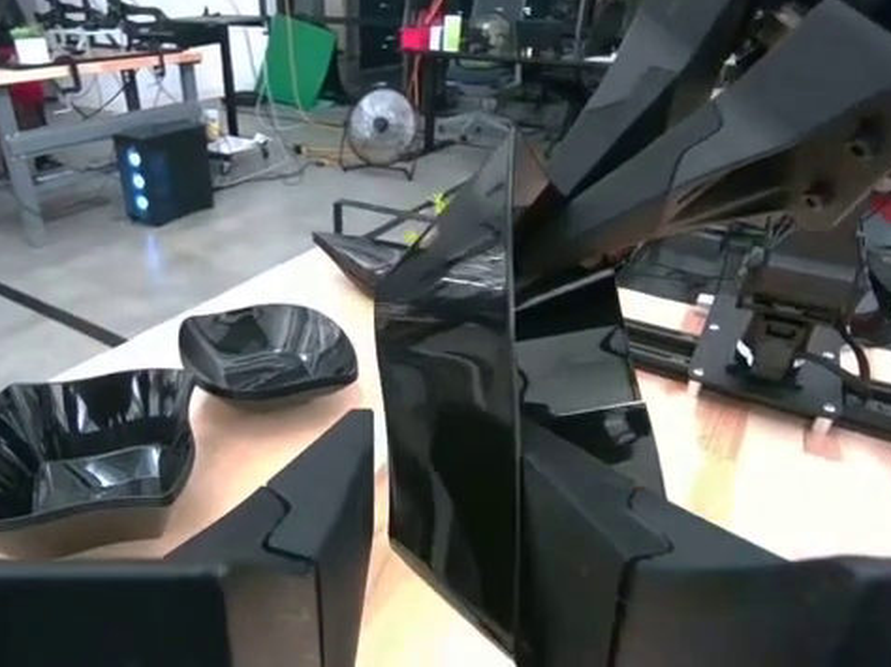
Input: How far are the fingers' ends from the glossy black rounded-square mini plate at 66,481 in cm?
Output: 21.0
